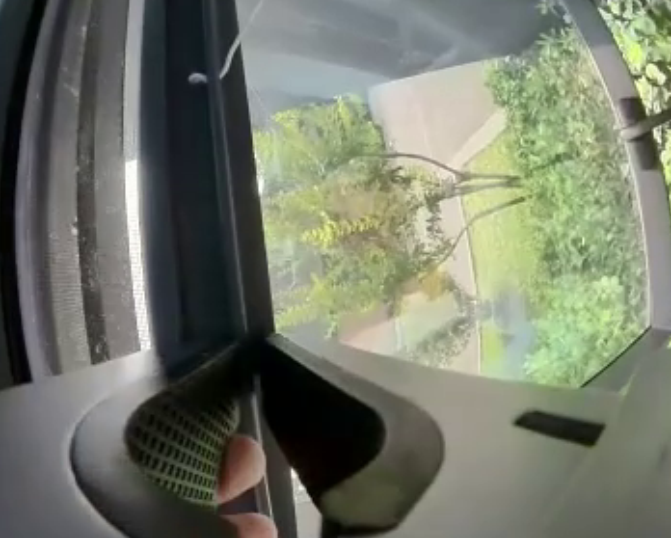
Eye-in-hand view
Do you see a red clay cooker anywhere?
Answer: no
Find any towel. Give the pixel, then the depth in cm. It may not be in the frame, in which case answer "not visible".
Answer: not visible
what is distance of the dark screen bar at x=203, y=141 to the camera
I need it in cm. Round it. It may not be in the frame, in which case answer "not visible".
Answer: around 10 cm
